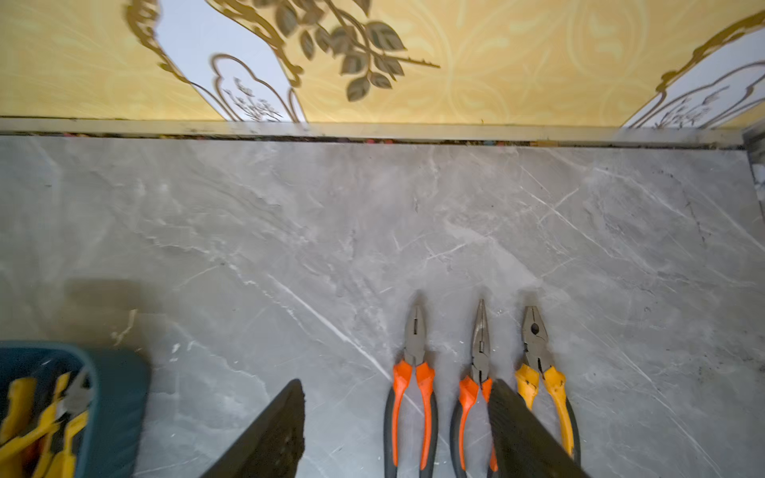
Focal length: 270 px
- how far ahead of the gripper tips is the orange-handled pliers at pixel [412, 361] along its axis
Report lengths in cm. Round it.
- About 14 centimeters along the axis.
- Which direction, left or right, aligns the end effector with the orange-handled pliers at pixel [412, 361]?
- It's right for the orange-handled pliers at pixel [412, 361].
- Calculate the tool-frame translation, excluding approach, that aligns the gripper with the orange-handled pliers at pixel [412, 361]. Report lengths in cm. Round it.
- The gripper should go 2 centimeters to the right and 14 centimeters down.
